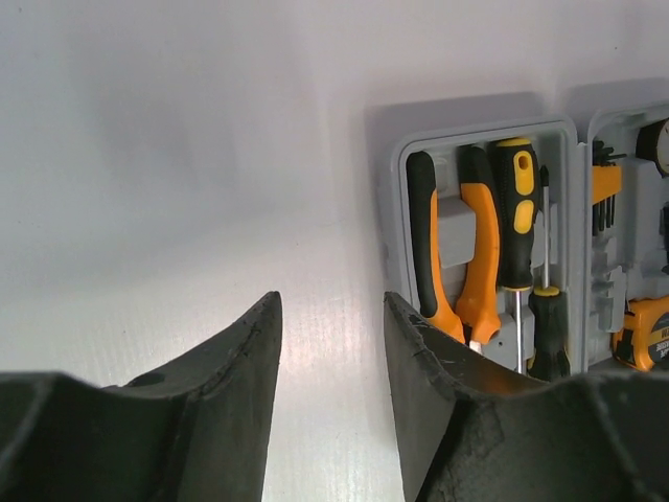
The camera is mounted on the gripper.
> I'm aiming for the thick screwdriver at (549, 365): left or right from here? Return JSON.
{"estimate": "right"}
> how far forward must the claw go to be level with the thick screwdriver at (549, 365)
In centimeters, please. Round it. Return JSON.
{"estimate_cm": 2}
